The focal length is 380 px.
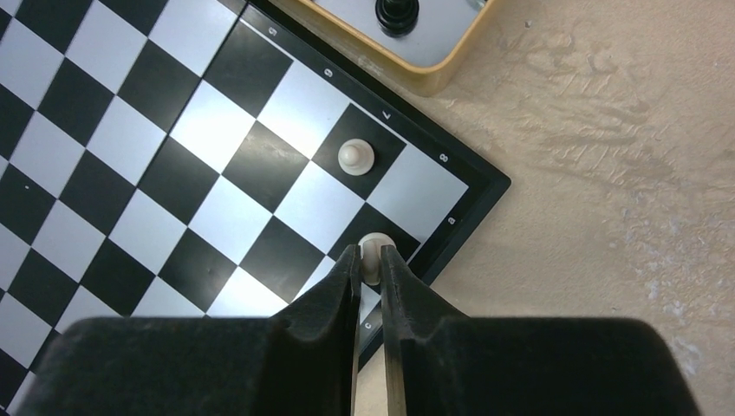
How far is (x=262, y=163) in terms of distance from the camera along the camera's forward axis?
0.573 feet

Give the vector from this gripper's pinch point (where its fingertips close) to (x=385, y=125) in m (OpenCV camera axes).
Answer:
(0.006, -0.054, 0.017)

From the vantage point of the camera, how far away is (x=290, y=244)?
17.8 cm

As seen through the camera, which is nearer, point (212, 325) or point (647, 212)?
point (212, 325)

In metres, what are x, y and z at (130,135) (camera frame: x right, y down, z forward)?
(-0.118, -0.038, 0.181)

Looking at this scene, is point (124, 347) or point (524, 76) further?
point (524, 76)

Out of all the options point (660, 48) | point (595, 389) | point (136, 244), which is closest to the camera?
point (595, 389)

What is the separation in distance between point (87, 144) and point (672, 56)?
27.5 cm

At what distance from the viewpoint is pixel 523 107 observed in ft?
0.567

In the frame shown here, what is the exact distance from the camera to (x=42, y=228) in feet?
0.634

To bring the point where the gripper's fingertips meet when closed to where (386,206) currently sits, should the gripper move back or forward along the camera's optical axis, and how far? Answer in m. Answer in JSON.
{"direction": "forward", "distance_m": 0.021}

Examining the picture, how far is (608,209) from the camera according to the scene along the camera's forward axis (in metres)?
0.174

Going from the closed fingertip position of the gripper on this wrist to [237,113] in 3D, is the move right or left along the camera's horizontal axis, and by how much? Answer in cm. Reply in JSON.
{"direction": "left", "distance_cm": 6.1}

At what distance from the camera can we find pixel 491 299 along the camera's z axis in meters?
0.186

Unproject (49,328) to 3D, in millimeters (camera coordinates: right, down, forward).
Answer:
(-175, 62, 200)

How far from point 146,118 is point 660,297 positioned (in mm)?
260

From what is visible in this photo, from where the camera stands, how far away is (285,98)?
0.557 ft

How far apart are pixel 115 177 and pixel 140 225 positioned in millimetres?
27

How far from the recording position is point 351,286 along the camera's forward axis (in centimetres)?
10.3

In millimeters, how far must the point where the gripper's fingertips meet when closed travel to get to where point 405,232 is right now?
27

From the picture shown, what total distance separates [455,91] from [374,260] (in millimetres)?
90

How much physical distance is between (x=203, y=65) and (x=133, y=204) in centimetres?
7.7

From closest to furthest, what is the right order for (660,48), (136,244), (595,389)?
(595,389) → (660,48) → (136,244)

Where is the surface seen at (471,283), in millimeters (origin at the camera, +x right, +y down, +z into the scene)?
(48, 34, 186)

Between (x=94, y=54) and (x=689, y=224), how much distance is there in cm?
29.0

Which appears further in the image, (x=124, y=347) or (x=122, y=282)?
(x=122, y=282)

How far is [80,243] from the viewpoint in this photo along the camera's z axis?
0.192 meters
